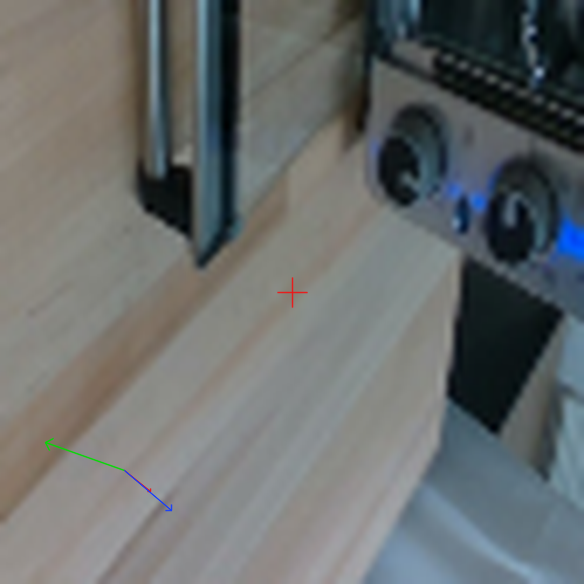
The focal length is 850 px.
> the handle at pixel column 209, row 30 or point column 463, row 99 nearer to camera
the handle at pixel column 209, row 30
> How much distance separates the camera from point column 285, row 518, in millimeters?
616 mm
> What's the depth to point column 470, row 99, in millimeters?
469 mm
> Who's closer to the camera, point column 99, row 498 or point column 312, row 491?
point column 99, row 498
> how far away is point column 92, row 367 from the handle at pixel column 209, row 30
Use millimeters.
133 mm
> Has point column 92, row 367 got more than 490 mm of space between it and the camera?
no
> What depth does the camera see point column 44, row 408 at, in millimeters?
364 mm
